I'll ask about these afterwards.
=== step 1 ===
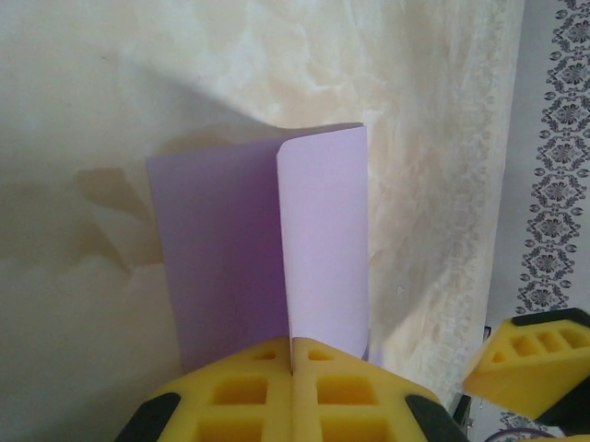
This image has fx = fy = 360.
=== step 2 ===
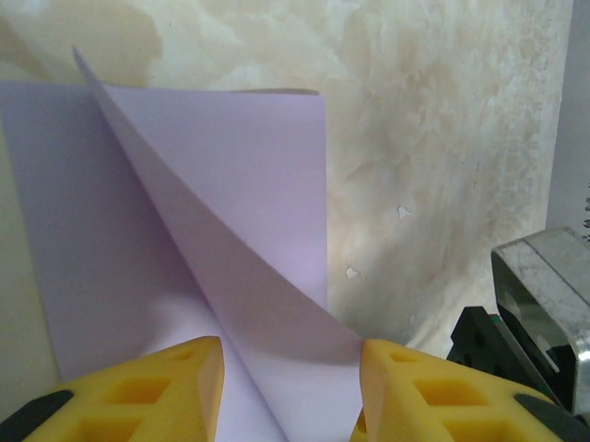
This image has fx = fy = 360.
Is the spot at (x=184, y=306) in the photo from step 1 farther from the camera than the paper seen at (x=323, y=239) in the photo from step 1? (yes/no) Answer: no
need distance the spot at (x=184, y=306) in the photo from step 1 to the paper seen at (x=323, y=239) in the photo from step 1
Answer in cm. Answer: 5.8 cm or so.
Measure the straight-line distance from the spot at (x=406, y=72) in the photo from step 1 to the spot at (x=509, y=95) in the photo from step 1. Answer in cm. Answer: Roughly 41.8 cm.
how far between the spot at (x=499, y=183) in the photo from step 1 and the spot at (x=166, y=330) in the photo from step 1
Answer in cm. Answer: Straight line: 55.4 cm.
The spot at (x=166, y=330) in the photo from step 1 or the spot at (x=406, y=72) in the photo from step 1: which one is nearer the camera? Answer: The spot at (x=166, y=330) in the photo from step 1, by the look of it.
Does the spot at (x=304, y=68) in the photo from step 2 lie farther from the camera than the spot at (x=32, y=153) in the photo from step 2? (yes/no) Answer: yes
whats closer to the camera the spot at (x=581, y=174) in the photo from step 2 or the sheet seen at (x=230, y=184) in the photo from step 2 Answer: I'd say the sheet seen at (x=230, y=184) in the photo from step 2.
